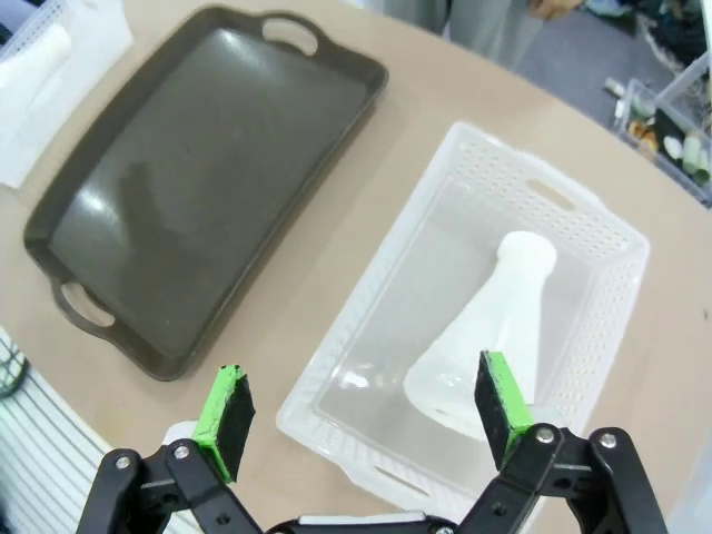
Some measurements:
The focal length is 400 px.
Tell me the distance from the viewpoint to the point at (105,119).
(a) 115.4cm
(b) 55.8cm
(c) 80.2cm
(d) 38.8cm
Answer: d
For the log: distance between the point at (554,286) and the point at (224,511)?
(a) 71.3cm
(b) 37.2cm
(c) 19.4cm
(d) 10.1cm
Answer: b
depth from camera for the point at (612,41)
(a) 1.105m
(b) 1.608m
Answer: b
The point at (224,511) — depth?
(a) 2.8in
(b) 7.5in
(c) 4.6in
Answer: a
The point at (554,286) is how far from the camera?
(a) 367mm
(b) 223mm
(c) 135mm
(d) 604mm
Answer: a
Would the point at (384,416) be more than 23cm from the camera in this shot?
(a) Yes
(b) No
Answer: a
